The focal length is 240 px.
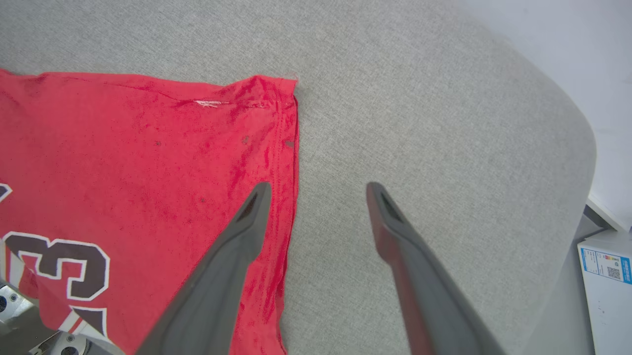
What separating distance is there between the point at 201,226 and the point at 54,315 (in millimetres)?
138

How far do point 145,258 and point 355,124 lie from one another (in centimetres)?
21.3

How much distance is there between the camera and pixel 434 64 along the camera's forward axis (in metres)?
0.25

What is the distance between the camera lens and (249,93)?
21.0cm

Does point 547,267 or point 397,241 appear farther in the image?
point 547,267

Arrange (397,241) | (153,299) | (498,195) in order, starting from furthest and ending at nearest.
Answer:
(498,195)
(153,299)
(397,241)

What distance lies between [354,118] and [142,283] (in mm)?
229

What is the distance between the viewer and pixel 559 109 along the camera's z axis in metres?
0.29

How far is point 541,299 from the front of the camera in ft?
0.85

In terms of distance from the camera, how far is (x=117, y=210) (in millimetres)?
190

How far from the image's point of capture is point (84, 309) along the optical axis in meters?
0.18

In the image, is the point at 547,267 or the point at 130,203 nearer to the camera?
the point at 130,203

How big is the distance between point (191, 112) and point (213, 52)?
0.06m

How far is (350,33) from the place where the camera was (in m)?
0.23

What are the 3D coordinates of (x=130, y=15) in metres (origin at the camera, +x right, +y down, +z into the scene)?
(-0.164, -0.142, 0.203)

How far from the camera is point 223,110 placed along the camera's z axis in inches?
8.13

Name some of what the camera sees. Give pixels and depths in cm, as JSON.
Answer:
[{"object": "hem", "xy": [292, 148], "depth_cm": 21.4}]

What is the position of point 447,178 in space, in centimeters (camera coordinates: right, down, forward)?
(13.2, 0.4, 24.1)
